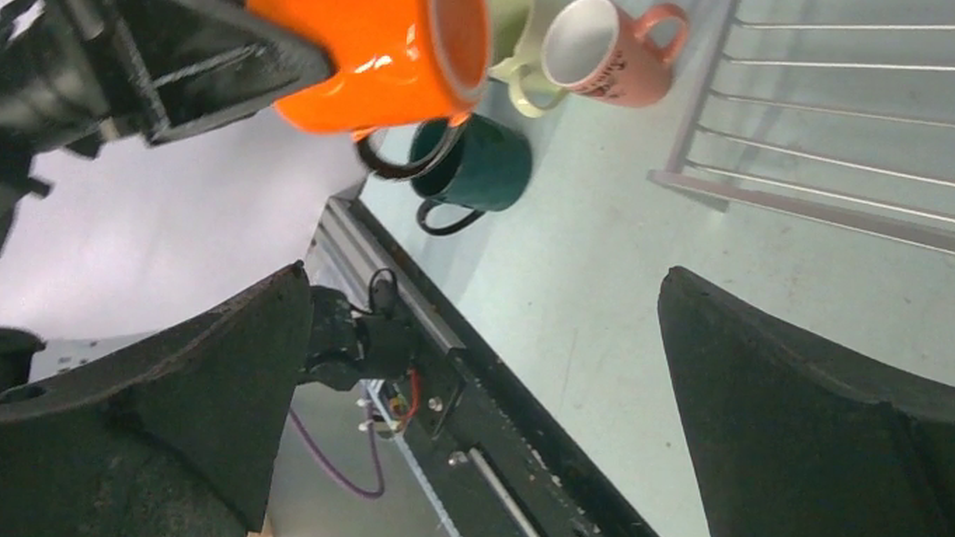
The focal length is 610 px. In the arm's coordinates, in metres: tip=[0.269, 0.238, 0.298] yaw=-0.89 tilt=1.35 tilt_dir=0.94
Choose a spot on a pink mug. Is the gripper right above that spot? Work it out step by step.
Pink mug: at (606, 60)
Where the gripper would land: (878, 353)
Gap right in the picture: about -0.101 m
Gap up in the picture: about 0.195 m
Picture right, in the arm's axes = (cos(yaw), sin(yaw)) = (cos(-0.89), sin(-0.89)) = (0.629, -0.777)
Picture up, in the arm's axes = (-sin(yaw), cos(yaw)) = (0.777, 0.629)
Move = gap right * picture right + gap up * picture up = -0.101 * (0.629, -0.777) + 0.195 * (0.777, 0.629) = (0.088, 0.201) m
Goal = tip + move = (0.269, 0.238) + (0.088, 0.201) = (0.357, 0.439) m
Length of the move = sqrt(0.088^2 + 0.201^2) = 0.219 m
Lined up (within 0.02 m)? 0.219 >= 0.02, so no
